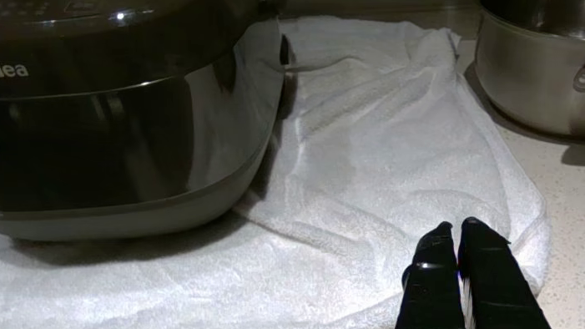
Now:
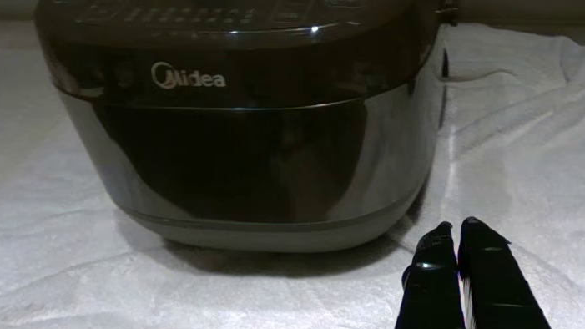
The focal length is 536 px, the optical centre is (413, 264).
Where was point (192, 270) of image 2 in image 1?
[43, 265]
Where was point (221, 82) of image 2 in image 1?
[24, 71]
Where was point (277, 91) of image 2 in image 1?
[83, 77]
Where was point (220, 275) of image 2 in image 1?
[72, 267]
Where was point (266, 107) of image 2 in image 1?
[75, 93]
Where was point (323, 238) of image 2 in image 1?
[163, 216]
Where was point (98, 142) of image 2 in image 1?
out of view
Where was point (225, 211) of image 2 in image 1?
[59, 199]
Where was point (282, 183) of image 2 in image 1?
[109, 165]
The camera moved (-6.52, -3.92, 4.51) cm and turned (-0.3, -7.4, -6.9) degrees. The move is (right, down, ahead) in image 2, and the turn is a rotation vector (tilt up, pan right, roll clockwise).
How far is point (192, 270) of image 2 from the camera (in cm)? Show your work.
Same point in image 1: (43, 265)
Lens distortion: small
With the camera's turn undone = (43, 265) rotated by (0.3, 7.4, 6.9) degrees = (140, 225)
Disparity in x = 140 - 192 = -52 px
Pixels from centre = 140 - 413 = -273 px
Depth = (focal length * move right - pixels from centre * move ahead) / disparity = (536 * (-6.52) - (-273) * 4.51) / (-52) = (-3494.72 - (-1231.23)) / (-52) = -2263.49 / (-52) = 43.5 cm
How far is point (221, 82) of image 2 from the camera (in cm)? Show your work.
Same point in image 1: (24, 71)
Lens distortion: small
With the camera's turn undone = (24, 71) rotated by (0.3, 7.4, 6.9) degrees = (144, 45)
Disparity in x = 144 - 221 = -77 px
Pixels from centre = 144 - 413 = -269 px
Depth = (focal length * move right - pixels from centre * move ahead) / disparity = (536 * (-6.52) - (-269) * 4.51) / (-77) = (-3494.72 - (-1213.19)) / (-77) = -2281.53 / (-77) = 29.6 cm
